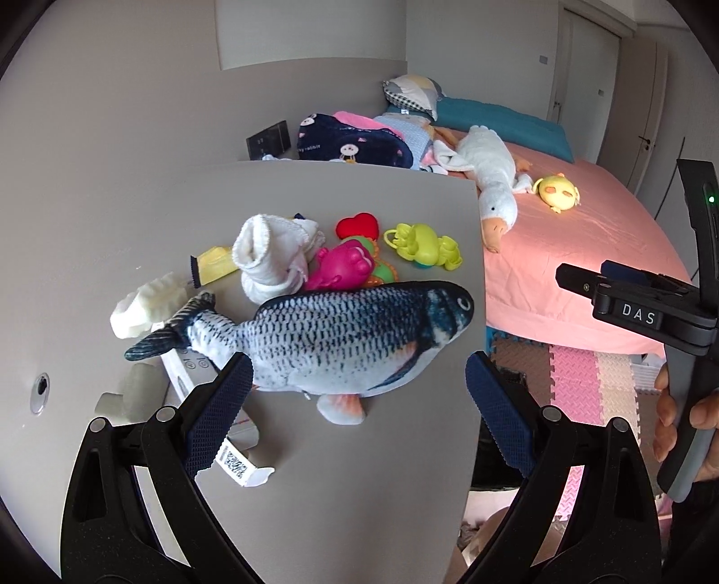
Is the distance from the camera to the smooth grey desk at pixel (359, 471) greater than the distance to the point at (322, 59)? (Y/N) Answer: N
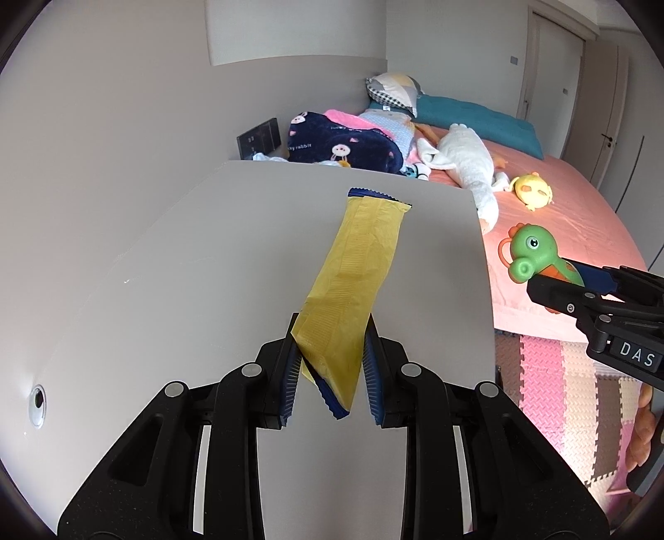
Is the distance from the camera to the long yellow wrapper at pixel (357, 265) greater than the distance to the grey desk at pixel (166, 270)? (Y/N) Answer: N
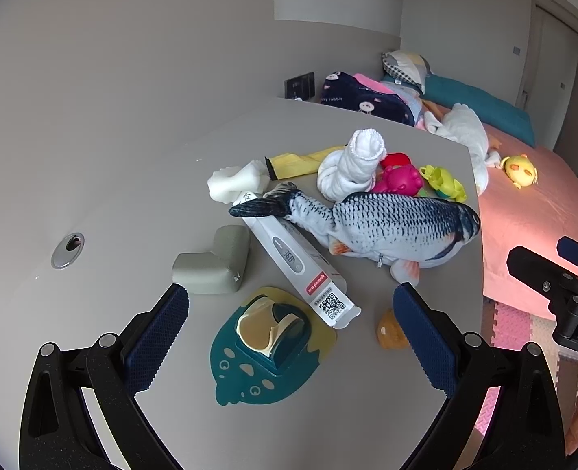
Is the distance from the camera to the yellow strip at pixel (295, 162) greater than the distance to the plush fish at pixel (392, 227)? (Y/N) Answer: Y
